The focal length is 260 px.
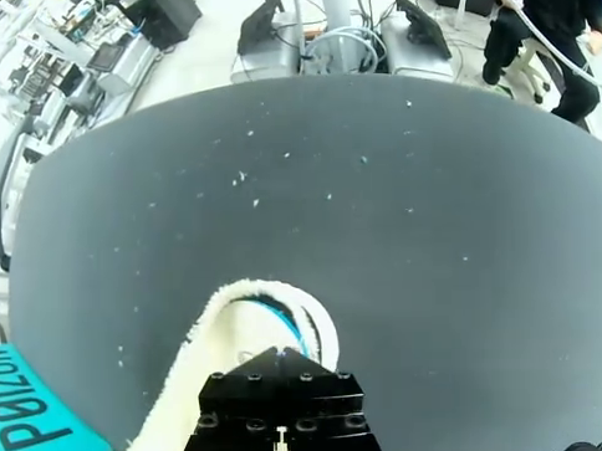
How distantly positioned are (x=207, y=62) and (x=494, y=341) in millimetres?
1783

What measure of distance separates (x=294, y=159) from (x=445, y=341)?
154 mm

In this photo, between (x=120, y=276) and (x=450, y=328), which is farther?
(x=120, y=276)

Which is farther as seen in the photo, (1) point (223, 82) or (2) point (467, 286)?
(1) point (223, 82)

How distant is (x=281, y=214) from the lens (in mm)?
171

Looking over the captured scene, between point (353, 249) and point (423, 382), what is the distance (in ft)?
0.31

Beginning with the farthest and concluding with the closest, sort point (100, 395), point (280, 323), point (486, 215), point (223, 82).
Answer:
1. point (223, 82)
2. point (100, 395)
3. point (486, 215)
4. point (280, 323)

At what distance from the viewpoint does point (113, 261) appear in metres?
0.20

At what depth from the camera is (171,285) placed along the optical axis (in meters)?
0.17

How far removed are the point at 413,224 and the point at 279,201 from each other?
0.286 feet

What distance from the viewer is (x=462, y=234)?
144mm

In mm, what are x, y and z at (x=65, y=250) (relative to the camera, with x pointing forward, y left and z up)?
(221, 283, -19)

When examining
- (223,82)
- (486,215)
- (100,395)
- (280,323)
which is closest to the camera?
(280,323)

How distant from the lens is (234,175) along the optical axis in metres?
0.19

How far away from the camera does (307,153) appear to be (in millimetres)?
179

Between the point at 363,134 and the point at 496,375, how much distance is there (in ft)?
0.62

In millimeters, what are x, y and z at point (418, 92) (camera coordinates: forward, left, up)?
(176, -94, 109)

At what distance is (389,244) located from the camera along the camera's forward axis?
0.15 metres

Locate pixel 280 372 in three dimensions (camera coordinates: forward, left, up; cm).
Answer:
(8.6, 0.7, -5.4)

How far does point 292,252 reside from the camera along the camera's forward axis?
163mm

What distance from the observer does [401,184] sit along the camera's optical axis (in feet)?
0.53

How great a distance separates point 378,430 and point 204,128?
0.867 ft

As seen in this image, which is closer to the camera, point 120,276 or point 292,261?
point 292,261
